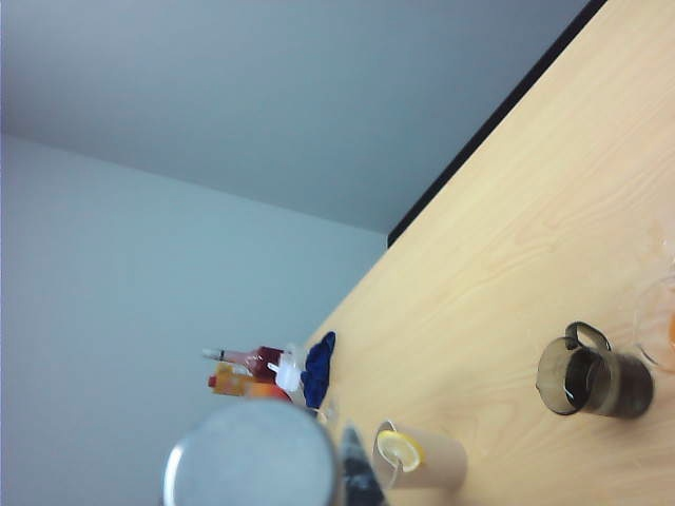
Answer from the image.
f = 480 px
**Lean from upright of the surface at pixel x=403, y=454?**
41°

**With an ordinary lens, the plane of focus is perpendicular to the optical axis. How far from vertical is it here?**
15°

